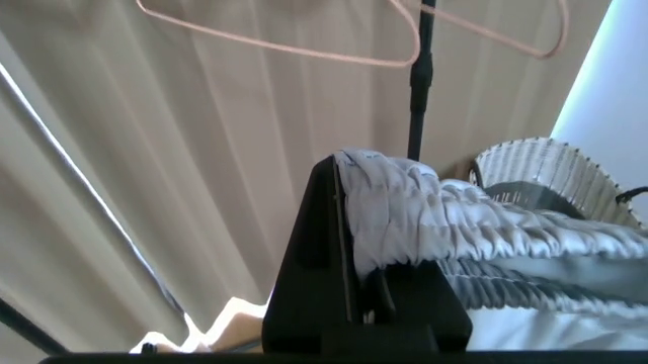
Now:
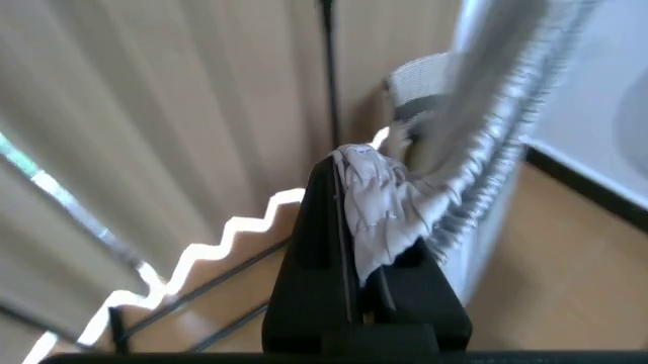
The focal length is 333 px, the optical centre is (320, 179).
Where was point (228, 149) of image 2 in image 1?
[291, 209]
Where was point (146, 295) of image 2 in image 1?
[183, 340]
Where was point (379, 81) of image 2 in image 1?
[462, 158]
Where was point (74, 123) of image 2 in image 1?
[151, 168]
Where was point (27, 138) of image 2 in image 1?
[108, 177]
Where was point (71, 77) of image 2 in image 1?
[158, 127]
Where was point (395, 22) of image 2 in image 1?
[489, 100]
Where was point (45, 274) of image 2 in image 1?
[95, 303]
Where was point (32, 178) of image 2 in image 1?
[104, 214]
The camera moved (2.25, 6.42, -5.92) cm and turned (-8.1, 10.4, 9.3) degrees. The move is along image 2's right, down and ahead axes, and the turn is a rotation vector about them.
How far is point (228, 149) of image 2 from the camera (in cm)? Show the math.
In image 1: (291, 209)
Lens distortion: small
Without the rotation = (291, 209) rotated by (8.1, -10.4, -9.3) degrees = (230, 172)
Disparity in y = 172 - 149 = 23 px
Pixels from centre = 172 - 179 = -7 px
Depth = (focal length * move down - pixels from centre * move ahead) / disparity = (333 * 6.42 - (-7) * (-5.92)) / 23 = (2137.86 - 41.44) / 23 = 2096.42 / 23 = 91.1 cm
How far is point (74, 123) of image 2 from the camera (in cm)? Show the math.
In image 1: (151, 168)
Lens distortion: small
Without the rotation = (151, 168) rotated by (8.1, -10.4, -9.3) degrees = (61, 153)
Disparity in y = 153 - 123 = 30 px
Pixels from centre = 153 - 179 = -26 px
Depth = (focal length * move down - pixels from centre * move ahead) / disparity = (333 * 6.42 - (-26) * (-5.92)) / 30 = (2137.86 - 153.92) / 30 = 1983.94 / 30 = 66.1 cm
